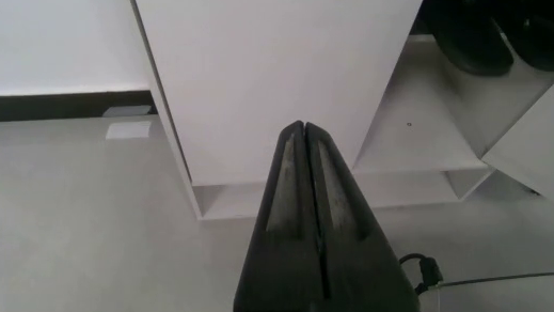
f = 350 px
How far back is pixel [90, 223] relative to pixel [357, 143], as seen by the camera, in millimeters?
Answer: 92
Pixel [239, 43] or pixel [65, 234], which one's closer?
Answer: pixel [239, 43]
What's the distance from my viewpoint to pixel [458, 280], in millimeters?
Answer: 565
